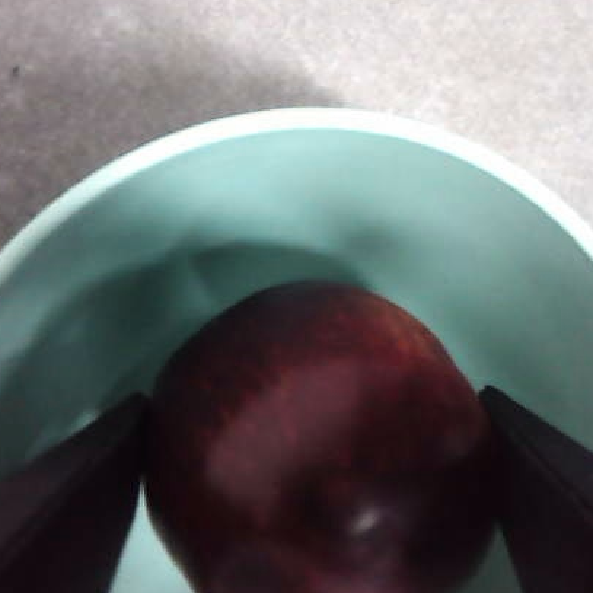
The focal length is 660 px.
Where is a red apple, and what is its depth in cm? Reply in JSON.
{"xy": [319, 468], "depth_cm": 8.9}
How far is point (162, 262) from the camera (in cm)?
13.4
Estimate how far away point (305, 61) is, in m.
0.160
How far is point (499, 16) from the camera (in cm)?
16.9
